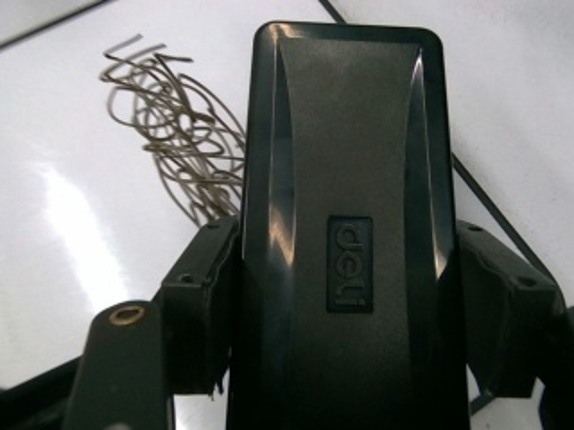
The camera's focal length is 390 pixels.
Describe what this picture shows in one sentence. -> A black oblong object marked "deli" sits between the dark jaws of a gripper, with a tangle of thin wire behind it on a shiny white surface.
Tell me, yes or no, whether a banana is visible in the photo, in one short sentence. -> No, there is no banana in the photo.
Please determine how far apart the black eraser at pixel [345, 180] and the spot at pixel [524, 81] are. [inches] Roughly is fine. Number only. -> 5
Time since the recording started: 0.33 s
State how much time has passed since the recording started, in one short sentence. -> 0.33 s have passed since the recording started.
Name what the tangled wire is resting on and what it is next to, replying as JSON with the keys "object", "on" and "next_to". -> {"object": "tangled wire", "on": "white surface", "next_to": "black oblong object"}
